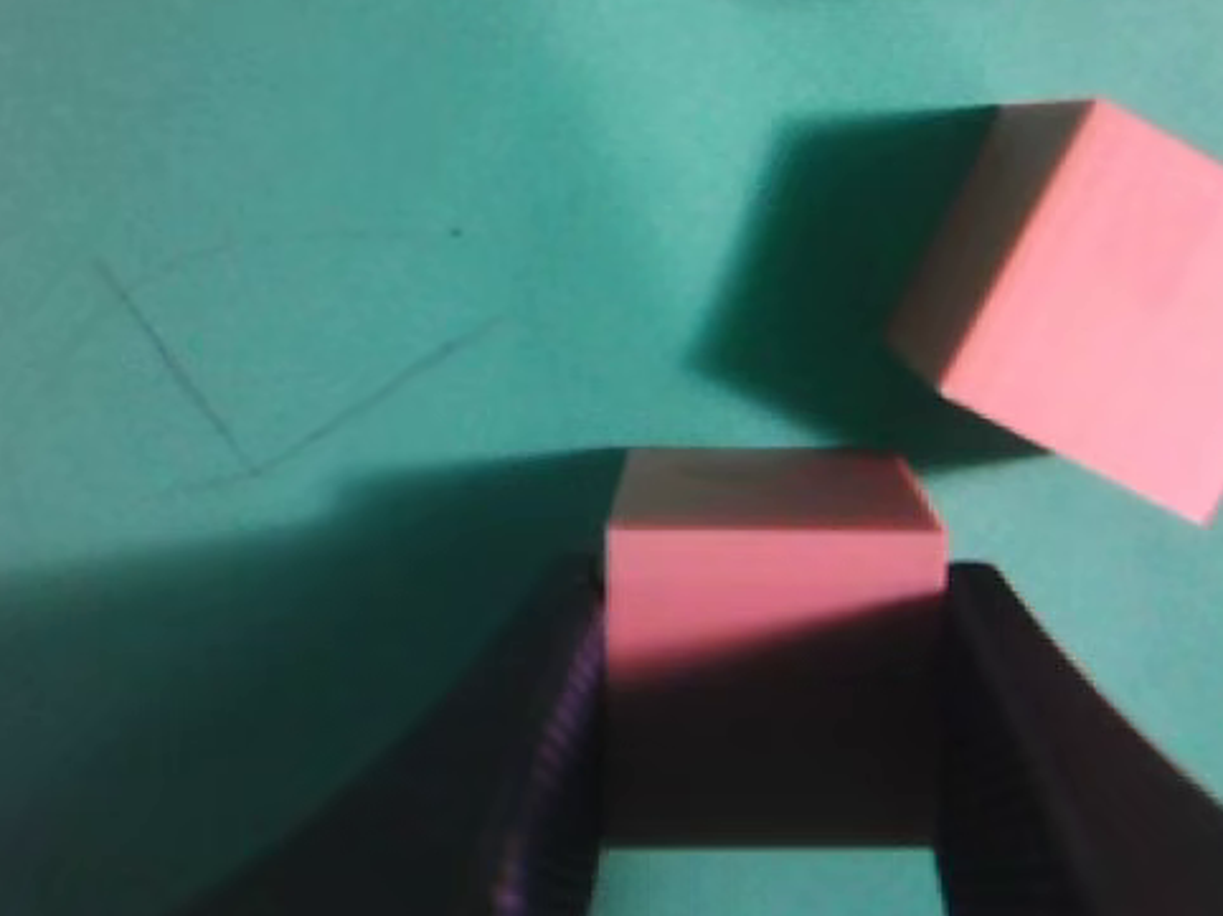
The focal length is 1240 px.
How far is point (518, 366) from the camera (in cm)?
14.0
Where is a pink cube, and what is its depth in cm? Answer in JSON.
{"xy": [1117, 300], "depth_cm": 11.5}
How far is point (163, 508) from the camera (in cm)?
13.9
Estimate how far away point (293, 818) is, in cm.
14.4
